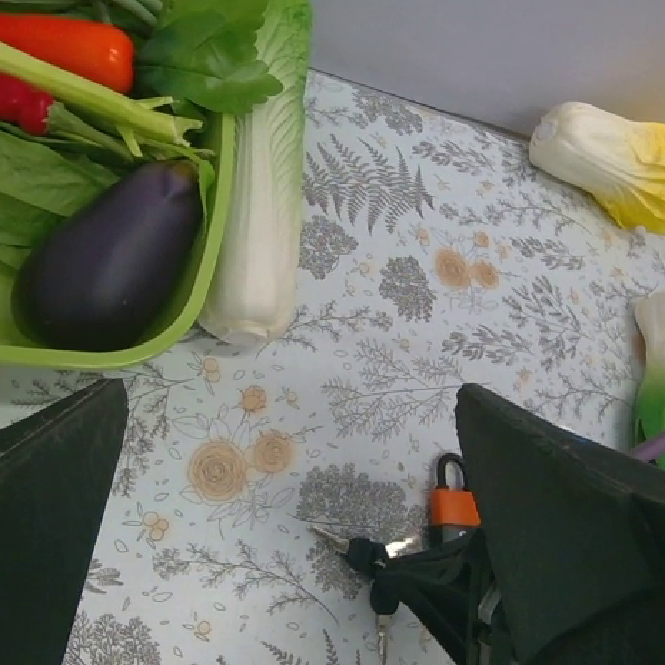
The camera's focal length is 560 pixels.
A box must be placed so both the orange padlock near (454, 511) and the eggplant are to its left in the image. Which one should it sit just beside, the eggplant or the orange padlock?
the orange padlock
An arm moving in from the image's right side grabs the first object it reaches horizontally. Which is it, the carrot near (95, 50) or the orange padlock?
the orange padlock
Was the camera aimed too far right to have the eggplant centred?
yes
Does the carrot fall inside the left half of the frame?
yes
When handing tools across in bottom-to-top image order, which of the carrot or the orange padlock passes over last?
the carrot
